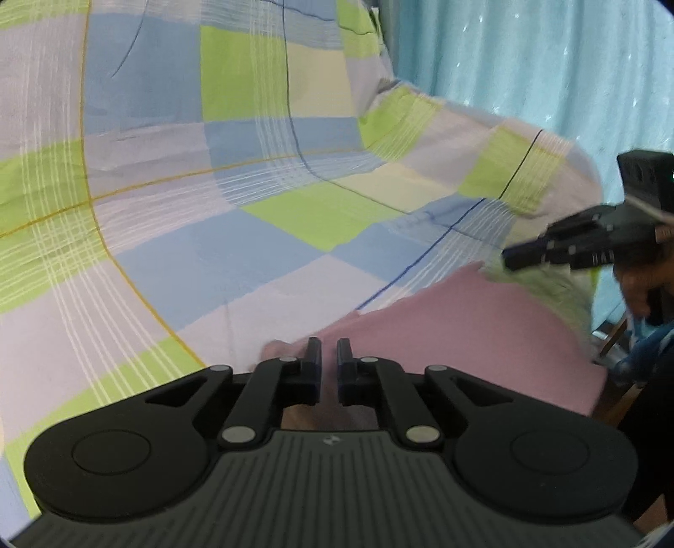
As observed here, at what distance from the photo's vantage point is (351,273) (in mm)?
293

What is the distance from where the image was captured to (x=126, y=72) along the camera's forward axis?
0.244 m

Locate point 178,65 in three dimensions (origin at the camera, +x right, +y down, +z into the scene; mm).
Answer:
(-195, -254, 301)

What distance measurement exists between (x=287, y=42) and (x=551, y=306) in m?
0.556

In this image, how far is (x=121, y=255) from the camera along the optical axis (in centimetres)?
27.0

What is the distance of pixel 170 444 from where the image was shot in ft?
0.168

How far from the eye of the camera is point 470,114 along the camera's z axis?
0.532 m

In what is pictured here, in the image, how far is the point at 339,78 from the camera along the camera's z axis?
54.5cm

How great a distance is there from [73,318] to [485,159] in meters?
0.651

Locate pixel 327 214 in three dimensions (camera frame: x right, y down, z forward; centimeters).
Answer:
(-0.6, -6.6, 39.8)

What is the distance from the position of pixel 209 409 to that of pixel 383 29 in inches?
35.07

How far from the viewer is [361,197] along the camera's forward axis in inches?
17.96

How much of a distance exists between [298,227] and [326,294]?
123 millimetres

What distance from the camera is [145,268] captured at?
0.259 m

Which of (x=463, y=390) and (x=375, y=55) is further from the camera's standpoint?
(x=375, y=55)

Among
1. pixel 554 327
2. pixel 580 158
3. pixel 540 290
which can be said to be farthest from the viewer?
pixel 580 158

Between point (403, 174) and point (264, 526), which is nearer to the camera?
point (264, 526)

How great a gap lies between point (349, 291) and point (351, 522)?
0.767 ft

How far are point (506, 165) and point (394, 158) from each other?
227 millimetres

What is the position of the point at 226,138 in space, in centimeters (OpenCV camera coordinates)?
(-14.9, -18.1, 40.1)

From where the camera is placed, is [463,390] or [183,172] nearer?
[463,390]

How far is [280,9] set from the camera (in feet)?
1.309

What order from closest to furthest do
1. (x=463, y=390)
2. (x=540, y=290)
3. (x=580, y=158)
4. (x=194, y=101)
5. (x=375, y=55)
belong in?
(x=463, y=390) → (x=540, y=290) → (x=194, y=101) → (x=580, y=158) → (x=375, y=55)
